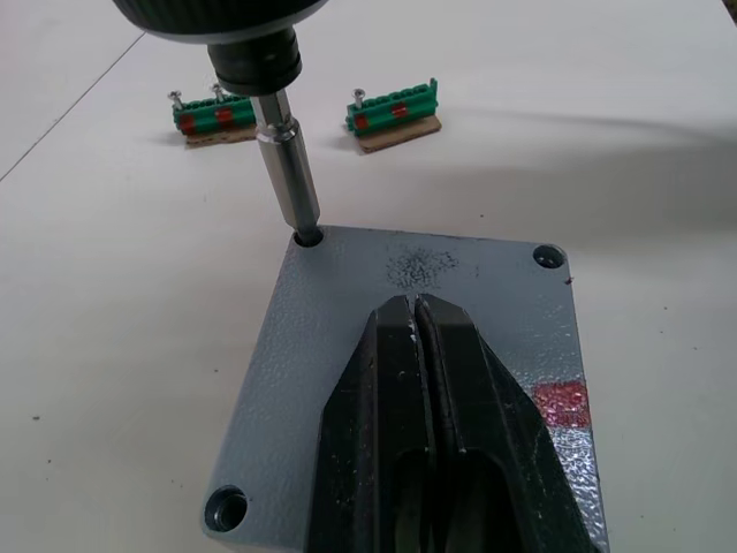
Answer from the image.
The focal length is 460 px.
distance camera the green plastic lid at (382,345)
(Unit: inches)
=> No green plastic lid visible
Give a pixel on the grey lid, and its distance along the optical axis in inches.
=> (346,317), 4.1 inches
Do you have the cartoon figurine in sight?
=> Nope
